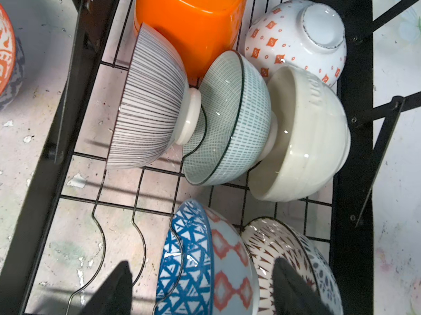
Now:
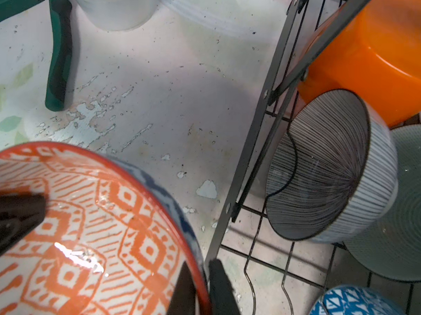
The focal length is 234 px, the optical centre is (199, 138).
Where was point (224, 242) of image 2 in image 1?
[80, 196]
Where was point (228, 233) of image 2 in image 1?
[84, 187]
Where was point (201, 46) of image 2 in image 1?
[42, 7]
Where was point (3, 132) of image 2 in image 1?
out of view
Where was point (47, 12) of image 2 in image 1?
out of view
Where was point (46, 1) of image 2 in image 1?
out of view
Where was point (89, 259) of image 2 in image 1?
out of view
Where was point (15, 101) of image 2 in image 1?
out of view
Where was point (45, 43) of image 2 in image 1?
out of view
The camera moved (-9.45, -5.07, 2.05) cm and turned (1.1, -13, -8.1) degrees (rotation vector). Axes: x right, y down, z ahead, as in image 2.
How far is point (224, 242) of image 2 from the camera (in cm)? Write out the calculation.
Same point in image 1: (80, 196)
Lens distortion: small, but non-square pixels can throw off triangulation
Depth by eye ≈ 23.3 cm
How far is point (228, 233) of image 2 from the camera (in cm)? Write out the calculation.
Same point in image 1: (84, 187)
Lens distortion: small, but non-square pixels can throw off triangulation
Depth by eye ≈ 23.5 cm
